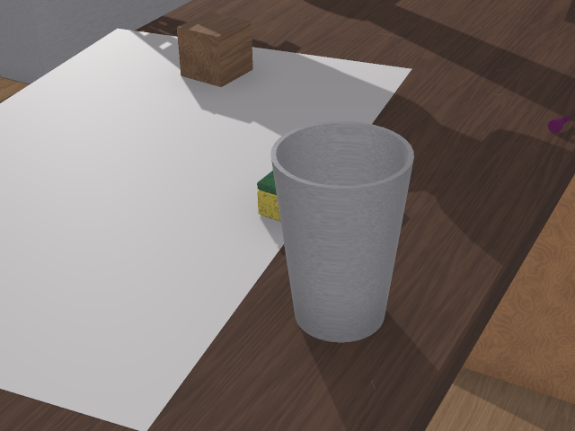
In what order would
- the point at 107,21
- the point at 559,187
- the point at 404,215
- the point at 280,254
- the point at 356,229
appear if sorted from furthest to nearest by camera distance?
the point at 107,21 → the point at 559,187 → the point at 404,215 → the point at 280,254 → the point at 356,229

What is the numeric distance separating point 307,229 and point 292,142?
6.1 centimetres

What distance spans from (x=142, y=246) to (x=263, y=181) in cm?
9.8

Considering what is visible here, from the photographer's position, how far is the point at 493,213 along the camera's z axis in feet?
2.20

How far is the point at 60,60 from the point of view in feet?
9.55

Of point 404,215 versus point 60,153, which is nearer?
point 404,215

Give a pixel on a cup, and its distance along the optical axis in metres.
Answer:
(340, 223), 0.493 metres

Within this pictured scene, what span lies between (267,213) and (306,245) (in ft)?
0.52

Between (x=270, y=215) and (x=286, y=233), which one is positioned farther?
(x=270, y=215)

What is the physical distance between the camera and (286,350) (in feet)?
1.78

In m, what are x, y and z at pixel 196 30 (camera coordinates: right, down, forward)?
(-0.086, -0.174, 0.858)

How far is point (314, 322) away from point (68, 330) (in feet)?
0.50

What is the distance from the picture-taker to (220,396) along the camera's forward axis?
512 millimetres

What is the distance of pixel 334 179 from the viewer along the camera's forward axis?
0.56m

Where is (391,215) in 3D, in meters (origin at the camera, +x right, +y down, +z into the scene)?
(0.057, 0.000, 0.503)

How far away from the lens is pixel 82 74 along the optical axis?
903mm

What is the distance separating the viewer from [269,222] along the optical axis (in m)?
0.67

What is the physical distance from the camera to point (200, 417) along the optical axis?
49.8cm
